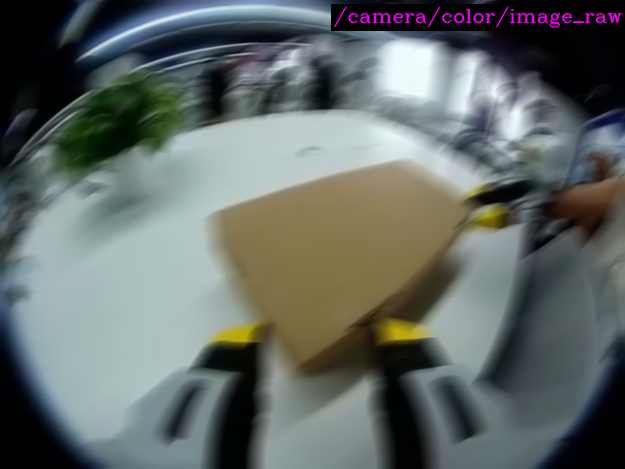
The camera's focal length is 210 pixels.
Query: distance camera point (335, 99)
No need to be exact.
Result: Approx. 2.7 metres.
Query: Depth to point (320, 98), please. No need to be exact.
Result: Approx. 2.7 metres.
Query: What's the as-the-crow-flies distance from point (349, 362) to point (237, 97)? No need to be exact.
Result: Approx. 3.1 metres.
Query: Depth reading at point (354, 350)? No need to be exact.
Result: Approx. 0.2 metres.
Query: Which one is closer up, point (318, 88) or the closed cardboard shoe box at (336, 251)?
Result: The closed cardboard shoe box at (336, 251).
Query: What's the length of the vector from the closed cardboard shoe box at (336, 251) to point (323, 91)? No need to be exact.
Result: Approx. 3.2 metres.
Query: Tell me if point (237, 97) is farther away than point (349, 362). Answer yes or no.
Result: Yes.
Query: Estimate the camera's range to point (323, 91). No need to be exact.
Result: Approx. 2.6 metres.
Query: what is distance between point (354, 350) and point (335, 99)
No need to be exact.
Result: Approx. 3.3 metres.
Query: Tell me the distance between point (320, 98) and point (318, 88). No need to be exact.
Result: Approx. 0.2 metres.
